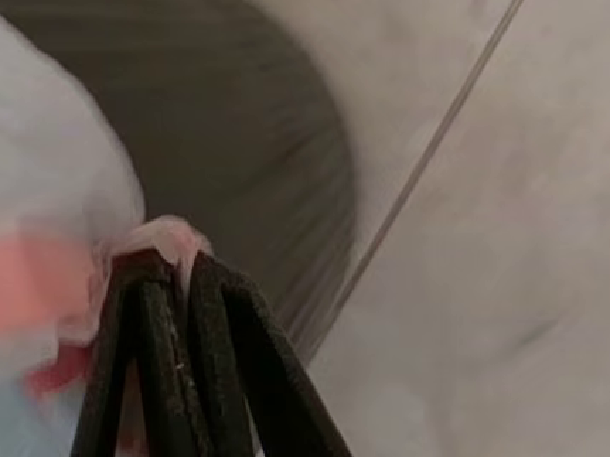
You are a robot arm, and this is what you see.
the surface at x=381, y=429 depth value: 42.8 cm
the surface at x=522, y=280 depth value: 40.0 cm
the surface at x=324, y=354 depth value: 42.7 cm
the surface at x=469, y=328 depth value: 40.9 cm
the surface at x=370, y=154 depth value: 37.2 cm
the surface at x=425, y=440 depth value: 42.5 cm
